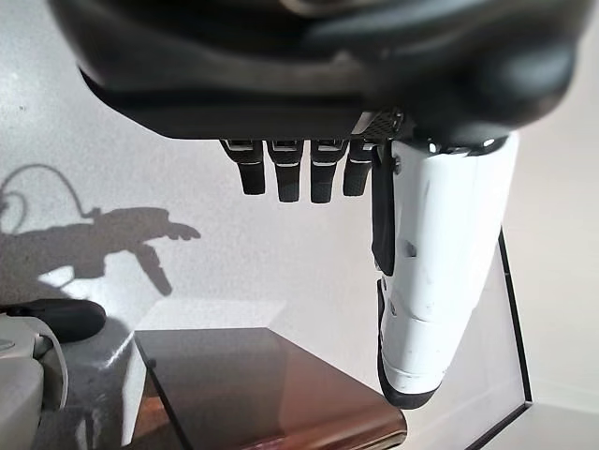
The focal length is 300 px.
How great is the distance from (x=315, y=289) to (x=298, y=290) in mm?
58

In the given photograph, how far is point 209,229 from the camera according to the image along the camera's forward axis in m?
0.661

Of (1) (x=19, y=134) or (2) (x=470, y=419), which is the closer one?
(1) (x=19, y=134)

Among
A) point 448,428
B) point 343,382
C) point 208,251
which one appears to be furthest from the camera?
point 448,428

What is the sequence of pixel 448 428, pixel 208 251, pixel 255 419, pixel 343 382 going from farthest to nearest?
pixel 448 428 > pixel 208 251 > pixel 343 382 > pixel 255 419

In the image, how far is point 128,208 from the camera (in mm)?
575

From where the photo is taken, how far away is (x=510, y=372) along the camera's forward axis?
4.621 feet

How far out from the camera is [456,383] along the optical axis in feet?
3.743

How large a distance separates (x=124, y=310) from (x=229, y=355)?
21.5cm

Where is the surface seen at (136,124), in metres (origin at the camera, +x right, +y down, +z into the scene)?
(-0.346, -0.195, 0.613)

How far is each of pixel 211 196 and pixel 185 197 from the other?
0.055 m

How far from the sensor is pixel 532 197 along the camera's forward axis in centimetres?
140.7

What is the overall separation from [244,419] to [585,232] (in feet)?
5.105

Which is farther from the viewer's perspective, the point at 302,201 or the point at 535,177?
the point at 535,177

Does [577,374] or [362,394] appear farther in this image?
[577,374]

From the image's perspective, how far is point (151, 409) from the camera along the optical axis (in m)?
0.527

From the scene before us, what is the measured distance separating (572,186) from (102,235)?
5.471 feet

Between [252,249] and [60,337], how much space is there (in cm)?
36.9

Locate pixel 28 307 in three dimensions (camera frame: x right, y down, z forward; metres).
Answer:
(-0.401, 0.125, 0.435)

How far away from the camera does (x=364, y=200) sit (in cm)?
99.2

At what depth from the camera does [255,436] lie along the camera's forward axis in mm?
276

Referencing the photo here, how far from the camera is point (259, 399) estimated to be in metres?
0.348

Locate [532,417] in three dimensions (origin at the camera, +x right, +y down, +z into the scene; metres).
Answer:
(0.978, 0.855, 1.313)
